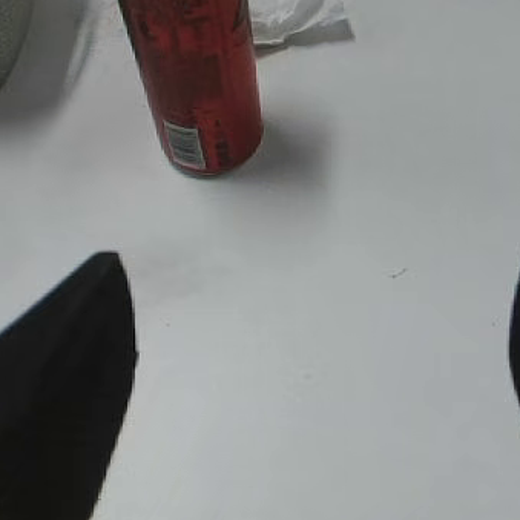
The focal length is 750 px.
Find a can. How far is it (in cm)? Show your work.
Position in the image: (186, 28)
Edges: (131, 42), (247, 8)
Apparent span = sqrt((247 - 131)**2 + (42 - 8)**2) = 121 px
True span ~ 5.3 cm
Distance = focal length * true span / apparent span = 750 * 5.3 / 121 = 32.9 cm
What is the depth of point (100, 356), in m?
0.103
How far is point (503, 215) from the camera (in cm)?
38.0
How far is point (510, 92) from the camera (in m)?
0.430
